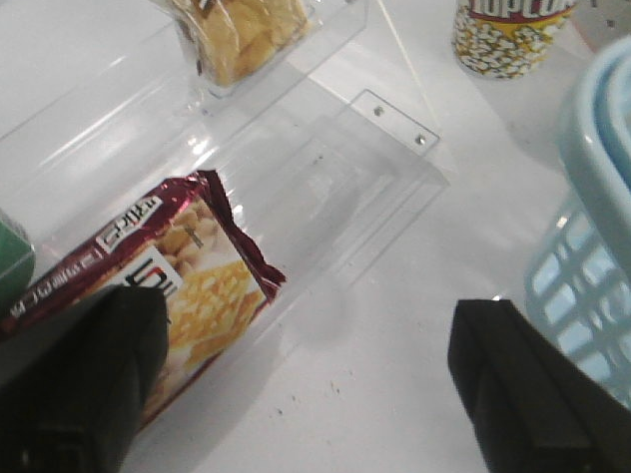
1. what is distance of the spot at (156, 60) to the camera
Use cm.
48.1cm
2. How far is the spot at (504, 197) to the spot at (45, 141), in cm?
40.1cm
3. How far back from the lens is the spot at (378, 244), in cm?
38.4cm
4. Can you tell how far the spot at (394, 164) is from the camera, in cm?
41.7cm
5. Which one is farther, camera-wise: the spot at (577, 400) or the spot at (45, 141)?
The spot at (45, 141)
6. What's the distance from my viewpoint to the spot at (452, 172), in cm?
41.0cm
7. What depth would a depth sensor at the camera report for the spot at (504, 197), in cm?
39.7cm
